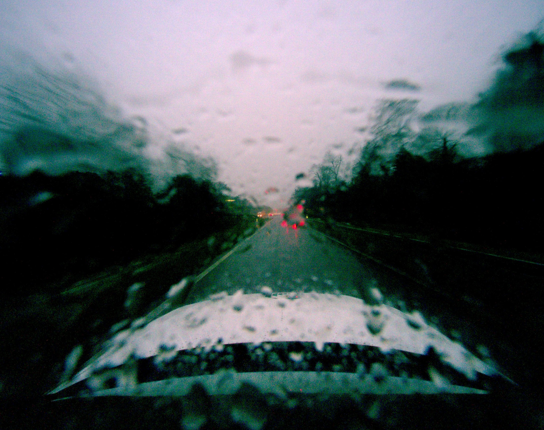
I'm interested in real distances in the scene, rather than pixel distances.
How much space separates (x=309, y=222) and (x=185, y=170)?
18234mm

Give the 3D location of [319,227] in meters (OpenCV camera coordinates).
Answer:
(4.64, 1.22, 20.71)

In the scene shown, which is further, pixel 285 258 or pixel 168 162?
pixel 168 162

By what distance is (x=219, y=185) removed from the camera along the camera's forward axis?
73.9ft

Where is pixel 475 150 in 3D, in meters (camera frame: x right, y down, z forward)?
(12.64, -3.98, 12.71)

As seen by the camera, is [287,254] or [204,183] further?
[204,183]

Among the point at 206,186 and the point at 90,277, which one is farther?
the point at 206,186

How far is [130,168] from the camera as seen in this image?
10873 millimetres

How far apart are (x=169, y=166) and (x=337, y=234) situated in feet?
41.4

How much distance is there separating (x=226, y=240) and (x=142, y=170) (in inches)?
241

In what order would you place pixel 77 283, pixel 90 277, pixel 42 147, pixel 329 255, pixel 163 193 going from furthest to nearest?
pixel 163 193, pixel 42 147, pixel 329 255, pixel 90 277, pixel 77 283

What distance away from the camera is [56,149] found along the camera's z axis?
8.28 meters

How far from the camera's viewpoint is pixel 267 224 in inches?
1168

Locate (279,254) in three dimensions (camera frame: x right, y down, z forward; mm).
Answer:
(288, 1463, 7959)

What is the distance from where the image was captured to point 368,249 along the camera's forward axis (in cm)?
872

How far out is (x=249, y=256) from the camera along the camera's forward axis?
308 inches

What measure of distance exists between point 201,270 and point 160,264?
5.14 feet

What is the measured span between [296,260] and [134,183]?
9.71m

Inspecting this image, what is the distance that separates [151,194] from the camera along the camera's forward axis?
12.1 meters

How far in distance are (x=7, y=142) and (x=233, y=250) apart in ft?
27.5

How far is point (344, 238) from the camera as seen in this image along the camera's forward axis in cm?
1201

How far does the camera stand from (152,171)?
1343 centimetres

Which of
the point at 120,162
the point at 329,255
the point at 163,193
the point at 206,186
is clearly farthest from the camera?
the point at 206,186
